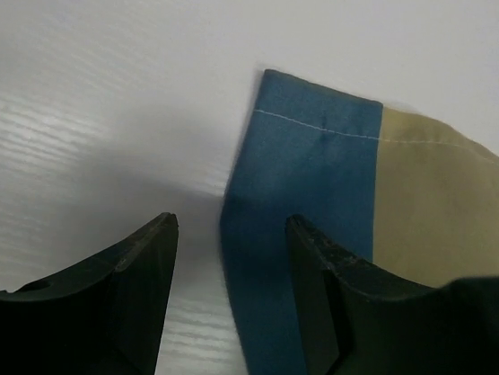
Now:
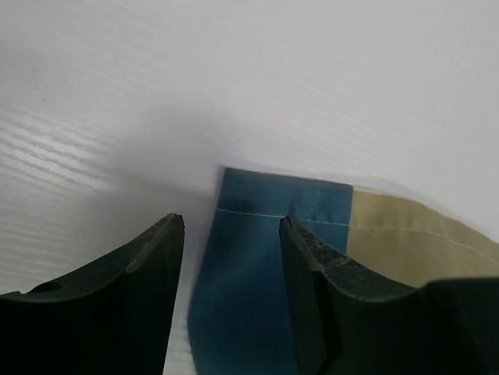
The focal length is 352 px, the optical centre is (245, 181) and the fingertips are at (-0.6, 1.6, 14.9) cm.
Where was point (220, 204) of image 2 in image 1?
[259, 105]
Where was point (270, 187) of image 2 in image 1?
[306, 94]
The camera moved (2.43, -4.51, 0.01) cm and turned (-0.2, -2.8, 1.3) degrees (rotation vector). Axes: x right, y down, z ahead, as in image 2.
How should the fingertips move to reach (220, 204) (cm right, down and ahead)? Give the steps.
In image 1: (259, 105)
Lens distortion: small
Corrected for the turn = (259, 105) rotated by (0.2, 2.8, -1.3) degrees = (275, 103)
Disparity in y = 103 - 204 = -101 px
Pixels from centre = 103 - 181 = -78 px
Depth = (focal length × move down - pixels from centre × move ahead) / disparity = (352 × (-4.51) - (-78) × 0.01) / (-101) = (-1587.52 - (-0.78)) / (-101) = -1586.74 / (-101) = 15.7 cm
Right of the camera = (x - centre x) × depth / focal length = (220 - 245) × 15.7 / 352 = -1.1 cm
Down from the camera = (y - centre y) × depth / focal length = (204 - 181) × 15.7 / 352 = 1.0 cm
Offset = (right, down, depth) - fingertips = (-1.1, 1.0, 15.7) - (-0.6, 1.6, 14.9) = (-0.5, -0.6, 0.8) cm
Would closing now pinch that exact spot? maybe
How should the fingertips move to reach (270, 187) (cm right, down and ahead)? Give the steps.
In image 1: (306, 94)
Lens distortion: small
Corrected for the turn = (306, 94) rotated by (0.2, 2.8, -1.3) degrees = (322, 90)
Disparity in y = 90 - 187 = -97 px
Pixels from centre = 90 - 181 = -91 px
Depth = (focal length × move down - pixels from centre × move ahead) / disparity = (352 × (-4.51) - (-91) × 0.01) / (-97) = (-1587.52 - (-0.91)) / (-97) = -1586.61 / (-97) = 16.4 cm
Right of the camera = (x - centre x) × depth / focal length = (270 - 245) × 16.4 / 352 = 1.2 cm
Down from the camera = (y - centre y) × depth / focal length = (187 - 181) × 16.4 / 352 = 0.3 cm
Offset = (right, down, depth) - fingertips = (1.2, 0.3, 16.4) - (-0.6, 1.6, 14.9) = (1.8, -1.3, 1.5) cm
Would closing now pinch that exact spot? no
